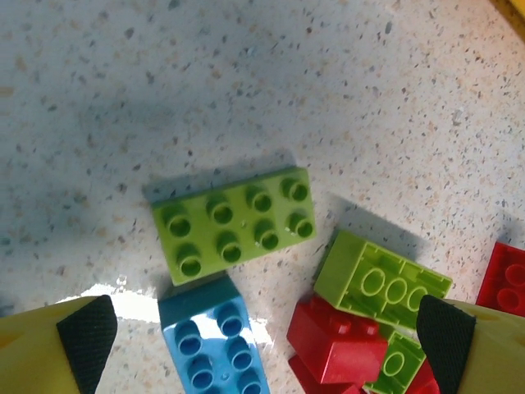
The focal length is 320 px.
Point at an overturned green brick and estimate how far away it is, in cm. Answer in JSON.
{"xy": [381, 283], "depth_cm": 14.4}
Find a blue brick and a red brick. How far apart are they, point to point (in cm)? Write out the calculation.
Blue brick: at (217, 340), depth ≈ 12.2 cm
Red brick: at (340, 345), depth ≈ 13.0 cm
Offset in the image plane ≈ 4.9 cm
Depth offset = 13.0 - 12.2 = 0.8 cm
Total distance = √(offset in the image plane² + depth offset²) = √(4.9² + 0.8²) = 5.0 cm
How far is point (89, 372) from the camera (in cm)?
8.1
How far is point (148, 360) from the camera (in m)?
0.13
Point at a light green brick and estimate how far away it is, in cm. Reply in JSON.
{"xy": [234, 226], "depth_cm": 12.5}
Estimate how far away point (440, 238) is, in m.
0.18
